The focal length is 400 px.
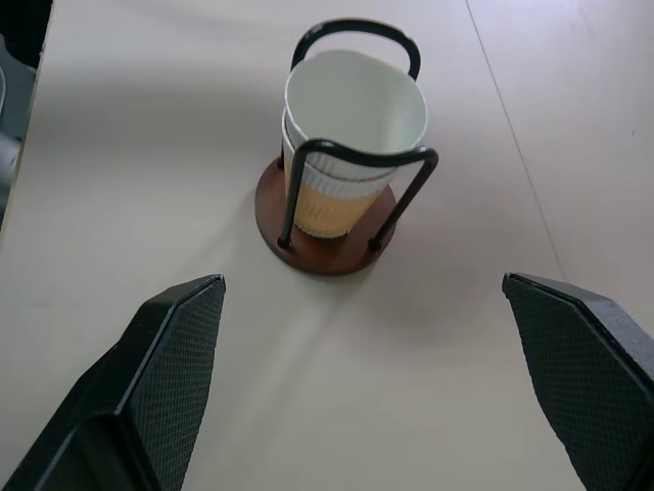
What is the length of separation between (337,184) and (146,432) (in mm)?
158

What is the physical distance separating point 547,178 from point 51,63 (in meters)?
0.418

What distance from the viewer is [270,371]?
24.9 cm

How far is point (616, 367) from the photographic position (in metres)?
0.064

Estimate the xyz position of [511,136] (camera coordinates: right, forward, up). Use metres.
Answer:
(0.173, 0.368, 0.100)

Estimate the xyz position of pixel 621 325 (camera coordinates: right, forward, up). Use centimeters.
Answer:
(5.2, 6.9, -1.4)

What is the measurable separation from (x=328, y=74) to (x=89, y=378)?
7.48 inches

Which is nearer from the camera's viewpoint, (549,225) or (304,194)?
(304,194)

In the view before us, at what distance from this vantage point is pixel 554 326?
3.21 inches

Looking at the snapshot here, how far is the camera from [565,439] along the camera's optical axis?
0.253 ft

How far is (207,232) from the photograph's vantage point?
0.279m

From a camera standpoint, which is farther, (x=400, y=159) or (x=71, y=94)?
(x=71, y=94)

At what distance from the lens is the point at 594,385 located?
0.227ft

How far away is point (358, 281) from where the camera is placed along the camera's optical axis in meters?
0.281

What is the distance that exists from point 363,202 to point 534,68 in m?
0.318

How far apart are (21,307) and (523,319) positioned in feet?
0.875

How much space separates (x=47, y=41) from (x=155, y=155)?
0.135m

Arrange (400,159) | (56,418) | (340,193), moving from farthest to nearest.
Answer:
1. (340,193)
2. (400,159)
3. (56,418)

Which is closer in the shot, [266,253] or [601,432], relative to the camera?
[601,432]

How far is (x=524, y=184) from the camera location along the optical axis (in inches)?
13.69

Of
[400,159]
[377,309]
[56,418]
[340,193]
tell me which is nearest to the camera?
[56,418]

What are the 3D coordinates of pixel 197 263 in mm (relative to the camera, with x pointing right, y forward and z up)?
(-83, 270, -12)

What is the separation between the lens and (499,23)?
43.5 cm
